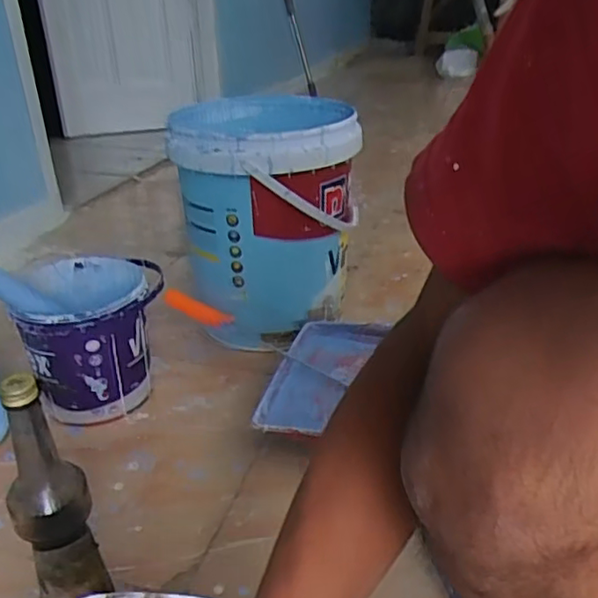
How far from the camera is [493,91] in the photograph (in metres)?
0.255

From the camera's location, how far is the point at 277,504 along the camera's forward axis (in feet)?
2.444

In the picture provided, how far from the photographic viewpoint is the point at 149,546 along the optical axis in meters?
0.695

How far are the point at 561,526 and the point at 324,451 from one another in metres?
0.193

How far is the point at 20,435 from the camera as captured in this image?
20.20 inches

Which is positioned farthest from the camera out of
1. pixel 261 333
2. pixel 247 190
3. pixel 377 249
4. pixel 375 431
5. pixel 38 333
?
pixel 377 249

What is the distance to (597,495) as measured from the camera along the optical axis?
20.2cm

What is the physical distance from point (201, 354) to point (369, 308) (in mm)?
328

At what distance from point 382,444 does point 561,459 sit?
19.2 cm

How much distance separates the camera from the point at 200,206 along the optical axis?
0.972 meters

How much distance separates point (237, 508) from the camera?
0.740 m

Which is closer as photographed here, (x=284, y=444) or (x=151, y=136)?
(x=284, y=444)

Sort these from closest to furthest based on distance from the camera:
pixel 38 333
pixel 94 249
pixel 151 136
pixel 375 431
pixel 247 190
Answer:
pixel 375 431 → pixel 38 333 → pixel 247 190 → pixel 94 249 → pixel 151 136

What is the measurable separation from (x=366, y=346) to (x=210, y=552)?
1.329 feet

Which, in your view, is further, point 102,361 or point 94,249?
point 94,249

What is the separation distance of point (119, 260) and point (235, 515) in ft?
1.450

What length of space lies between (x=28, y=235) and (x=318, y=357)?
109.4 centimetres

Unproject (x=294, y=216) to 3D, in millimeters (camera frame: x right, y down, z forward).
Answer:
(-7, -126, 935)

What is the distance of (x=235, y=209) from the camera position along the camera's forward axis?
928 millimetres

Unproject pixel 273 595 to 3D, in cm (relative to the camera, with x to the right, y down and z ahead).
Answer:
(-1.5, 17.7, 36.7)

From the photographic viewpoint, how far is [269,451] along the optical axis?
828 millimetres

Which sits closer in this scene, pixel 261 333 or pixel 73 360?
pixel 73 360

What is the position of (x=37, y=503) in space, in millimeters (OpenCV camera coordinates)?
(-226, 177, 531)
